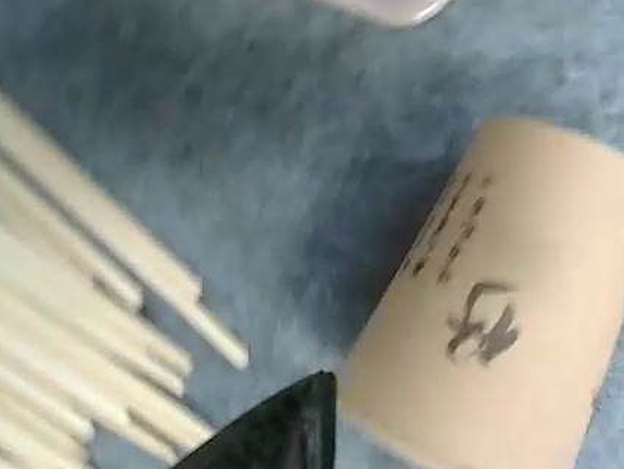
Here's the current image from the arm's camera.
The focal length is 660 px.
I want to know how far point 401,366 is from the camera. Roughly 153 millimeters.
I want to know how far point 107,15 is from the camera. Roughly 216 millimeters.
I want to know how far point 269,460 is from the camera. Roughly 103 millimeters.
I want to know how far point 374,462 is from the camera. Roughly 220 millimeters.
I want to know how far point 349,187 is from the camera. Roughly 212 millimeters.
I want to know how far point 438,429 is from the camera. Roughly 142 millimeters.
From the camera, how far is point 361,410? Roughly 153 millimeters.
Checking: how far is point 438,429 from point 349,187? Roughly 92 millimeters.
